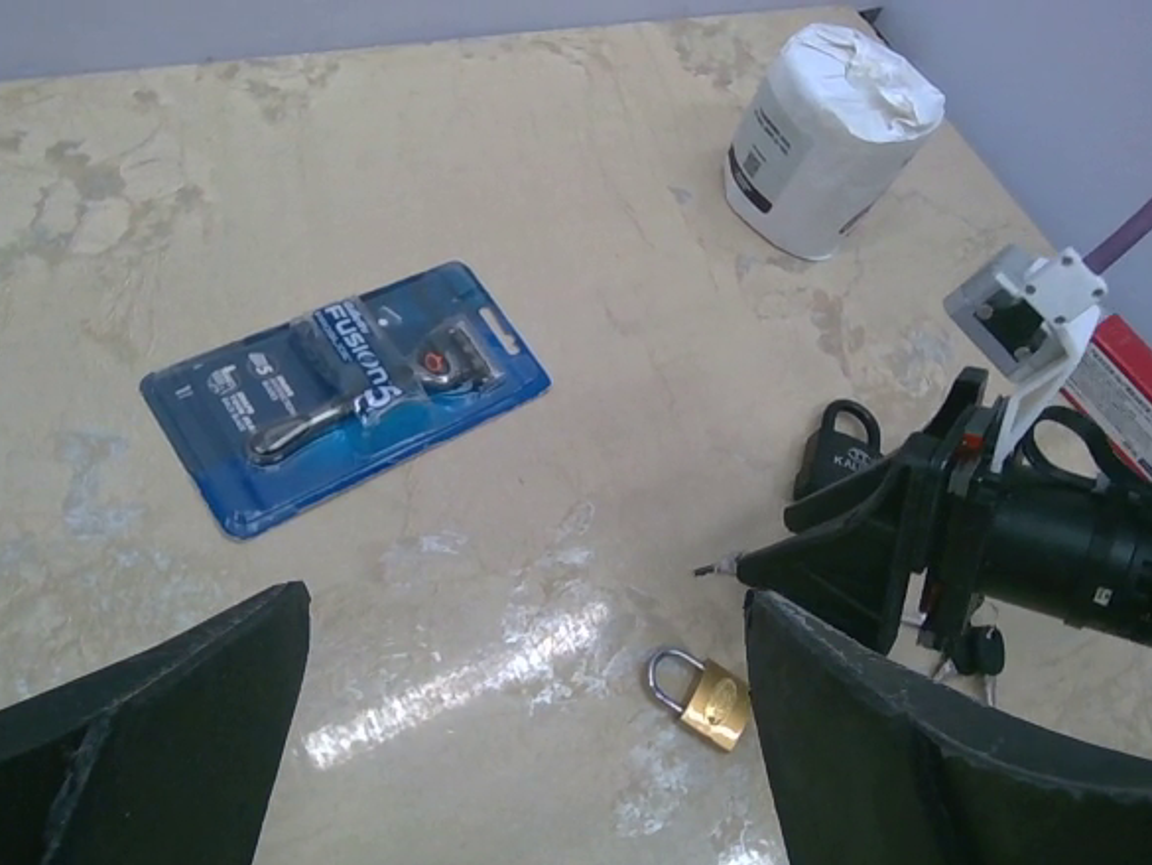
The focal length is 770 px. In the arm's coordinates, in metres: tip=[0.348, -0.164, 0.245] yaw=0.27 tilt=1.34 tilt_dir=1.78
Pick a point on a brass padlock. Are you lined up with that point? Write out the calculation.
Brass padlock: at (717, 710)
Going straight down, the gripper lands at: (416, 768)
Error right in the picture ≈ 0.147 m
Error up in the picture ≈ 0.031 m
Picture right, in the arm's axes = (cos(yaw), sin(yaw)) = (cos(0.27), sin(0.27)) = (0.964, 0.267)
Picture up, in the arm's axes = (-sin(yaw), cos(yaw)) = (-0.267, 0.964)
Move = error right · picture right + error up · picture up = 0.147 · (0.964, 0.267) + 0.031 · (-0.267, 0.964) = (0.133, 0.069) m
New position = tip + move = (0.348, -0.164) + (0.133, 0.069) = (0.481, -0.095) m
Length of the move = √(0.133² + 0.069²) = 0.150 m
Lined up (within 0.02 m)? 0.150 ≥ 0.02, so no
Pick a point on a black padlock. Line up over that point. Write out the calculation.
Black padlock: at (835, 454)
Going straight down, the gripper lands at: (416, 768)
Error right in the picture ≈ 0.231 m
Error up in the picture ≈ 0.183 m
Picture right, in the arm's axes = (cos(yaw), sin(yaw)) = (cos(0.27), sin(0.27)) = (0.964, 0.267)
Picture up, in the arm's axes = (-sin(yaw), cos(yaw)) = (-0.267, 0.964)
Move = error right · picture right + error up · picture up = 0.231 · (0.964, 0.267) + 0.183 · (-0.267, 0.964) = (0.174, 0.238) m
New position = tip + move = (0.348, -0.164) + (0.174, 0.238) = (0.522, 0.074) m
Length of the move = √(0.174² + 0.238²) = 0.295 m
Lined up before moving (within 0.02 m)? 0.295 ≥ 0.02, so no
